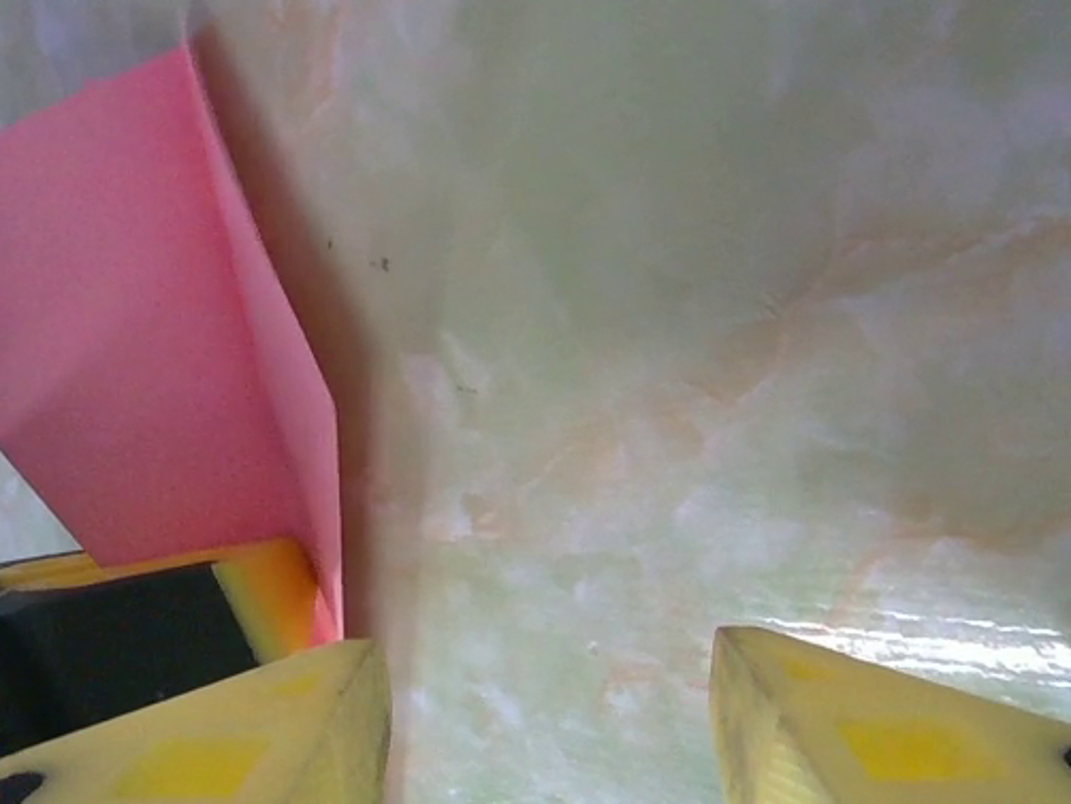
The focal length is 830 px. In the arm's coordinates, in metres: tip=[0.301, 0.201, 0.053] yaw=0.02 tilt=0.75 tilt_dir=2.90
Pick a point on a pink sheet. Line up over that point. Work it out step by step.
Pink sheet: pixel (73, 269)
Spot straight below the gripper: (731, 537)
Error right in the image: about -0.135 m
Error up in the image: about 0.033 m
Image right, in the arm's axes = (cos(yaw), sin(yaw)) = (cos(0.02), sin(0.02)) = (1.000, 0.020)
Image up, in the arm's axes = (-sin(yaw), cos(yaw)) = (-0.020, 1.000)
Move = error right * image right + error up * image up = -0.135 * (1.000, 0.020) + 0.033 * (-0.020, 1.000) = (-0.136, 0.030) m
Goal = tip + move = (0.301, 0.201) + (-0.136, 0.030) = (0.165, 0.231) m
Distance to move = sqrt((-0.136)^2 + 0.030^2) = 0.139 m
Lined up before moving (within 0.02 m)? 0.139 >= 0.02, so no
